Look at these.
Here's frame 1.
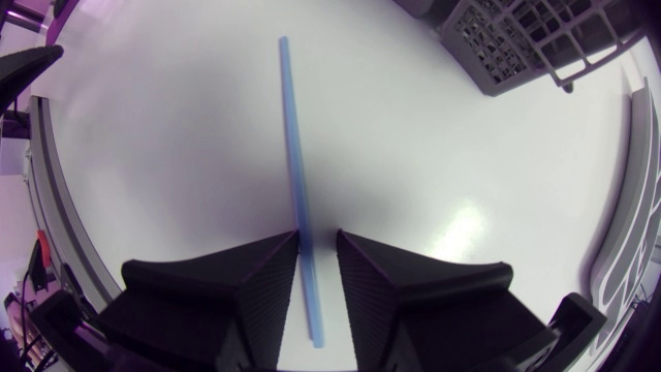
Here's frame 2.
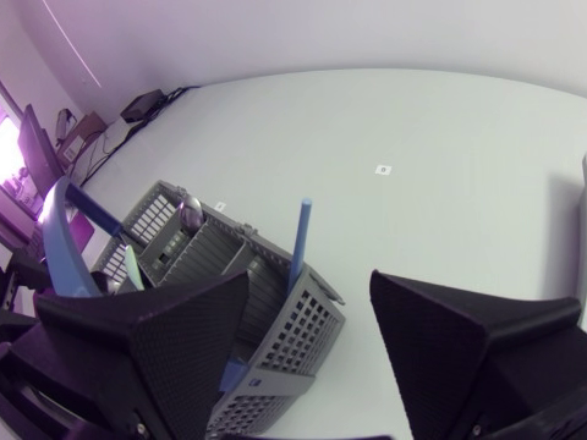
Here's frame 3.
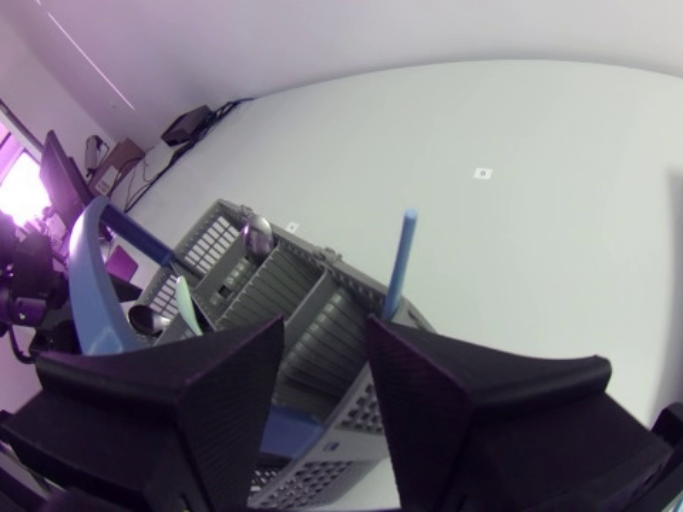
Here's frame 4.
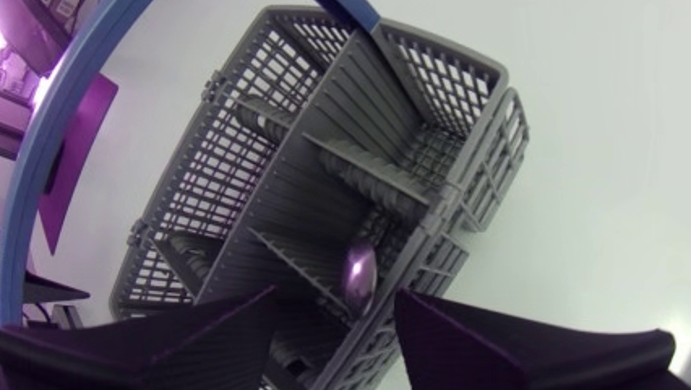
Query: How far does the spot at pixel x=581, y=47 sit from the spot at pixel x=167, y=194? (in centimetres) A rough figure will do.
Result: 30 cm
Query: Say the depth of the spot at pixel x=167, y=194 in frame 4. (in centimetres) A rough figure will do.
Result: 21 cm
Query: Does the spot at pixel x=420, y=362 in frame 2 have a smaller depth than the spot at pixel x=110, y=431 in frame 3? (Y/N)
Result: N
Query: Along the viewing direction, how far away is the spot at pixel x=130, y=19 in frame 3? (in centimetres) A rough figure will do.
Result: 67 cm
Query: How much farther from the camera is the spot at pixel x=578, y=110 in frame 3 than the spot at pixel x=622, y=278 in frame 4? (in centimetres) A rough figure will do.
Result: 10 cm
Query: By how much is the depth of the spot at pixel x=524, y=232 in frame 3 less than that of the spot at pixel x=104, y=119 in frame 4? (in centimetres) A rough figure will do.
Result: 29 cm
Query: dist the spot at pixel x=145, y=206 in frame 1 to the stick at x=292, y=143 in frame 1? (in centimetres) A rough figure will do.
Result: 11 cm
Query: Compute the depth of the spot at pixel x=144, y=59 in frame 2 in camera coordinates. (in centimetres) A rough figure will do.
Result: 81 cm
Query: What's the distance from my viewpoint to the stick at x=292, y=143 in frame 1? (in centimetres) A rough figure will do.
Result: 11 cm
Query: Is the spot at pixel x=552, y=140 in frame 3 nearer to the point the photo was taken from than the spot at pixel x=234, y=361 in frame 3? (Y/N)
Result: N
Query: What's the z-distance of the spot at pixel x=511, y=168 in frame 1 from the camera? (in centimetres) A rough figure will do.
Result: 11 cm
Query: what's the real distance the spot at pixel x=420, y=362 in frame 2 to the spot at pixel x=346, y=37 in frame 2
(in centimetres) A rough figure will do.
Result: 56 cm
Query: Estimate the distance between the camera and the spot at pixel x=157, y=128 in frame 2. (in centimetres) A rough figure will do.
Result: 74 cm
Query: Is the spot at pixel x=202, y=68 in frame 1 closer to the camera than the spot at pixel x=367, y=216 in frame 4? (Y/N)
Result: Y
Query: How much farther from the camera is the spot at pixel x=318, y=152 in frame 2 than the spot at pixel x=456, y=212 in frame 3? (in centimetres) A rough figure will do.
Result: 9 cm
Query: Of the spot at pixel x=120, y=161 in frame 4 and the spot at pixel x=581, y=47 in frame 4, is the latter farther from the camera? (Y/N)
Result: N
